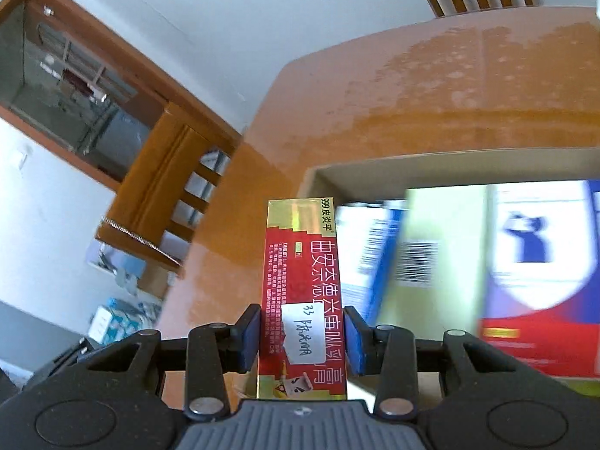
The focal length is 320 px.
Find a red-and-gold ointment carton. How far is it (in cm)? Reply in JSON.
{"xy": [300, 286], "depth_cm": 14.2}
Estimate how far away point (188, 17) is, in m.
1.263
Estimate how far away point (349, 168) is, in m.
0.279
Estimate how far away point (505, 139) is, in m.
0.297
